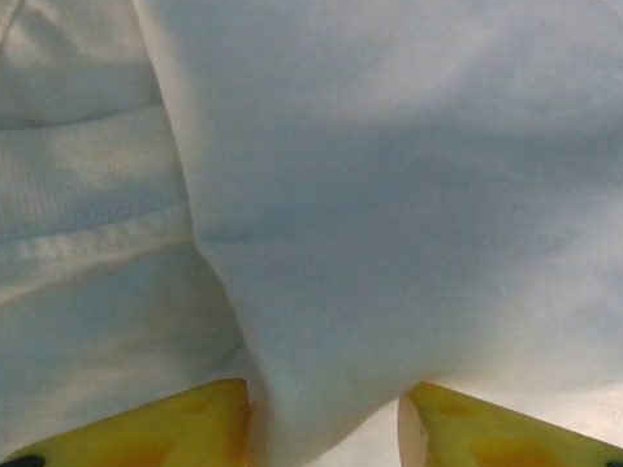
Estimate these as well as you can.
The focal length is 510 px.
Operator: So which is further, the spot at pixel <25, 285> or the spot at pixel <466, 401>?
Robot: spot at pixel <25, 285>
Operator: Which is nearer to the camera, would you say: the spot at pixel <91, 465> or the spot at pixel <220, 271>?
Robot: spot at pixel <91, 465>
Operator: Using depth, how far is the spot at pixel <466, 401> from the spot at pixel <550, 78> in m? A rough figure will do. Digits only.
Robot: 0.09
